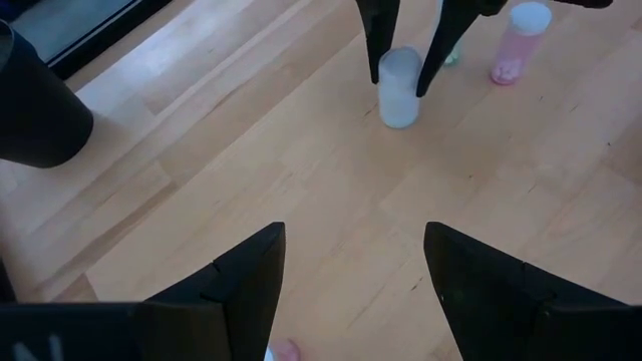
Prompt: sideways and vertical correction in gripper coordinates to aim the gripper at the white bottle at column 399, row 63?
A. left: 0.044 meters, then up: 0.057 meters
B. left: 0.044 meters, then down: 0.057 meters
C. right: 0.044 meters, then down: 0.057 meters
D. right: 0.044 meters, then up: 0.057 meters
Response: D. right: 0.044 meters, then up: 0.057 meters

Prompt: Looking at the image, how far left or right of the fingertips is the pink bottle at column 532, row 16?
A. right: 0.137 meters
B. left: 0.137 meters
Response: A. right: 0.137 meters

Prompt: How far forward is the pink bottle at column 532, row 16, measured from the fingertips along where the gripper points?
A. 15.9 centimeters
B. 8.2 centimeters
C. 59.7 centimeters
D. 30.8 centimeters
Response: A. 15.9 centimeters

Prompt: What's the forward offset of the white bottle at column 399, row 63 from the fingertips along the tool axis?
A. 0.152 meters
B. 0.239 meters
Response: A. 0.152 meters

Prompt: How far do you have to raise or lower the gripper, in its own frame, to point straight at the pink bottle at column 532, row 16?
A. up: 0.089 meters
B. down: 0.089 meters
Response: A. up: 0.089 meters

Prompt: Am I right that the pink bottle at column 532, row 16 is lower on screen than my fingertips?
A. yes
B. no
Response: B. no

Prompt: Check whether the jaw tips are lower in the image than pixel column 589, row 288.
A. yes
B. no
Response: B. no

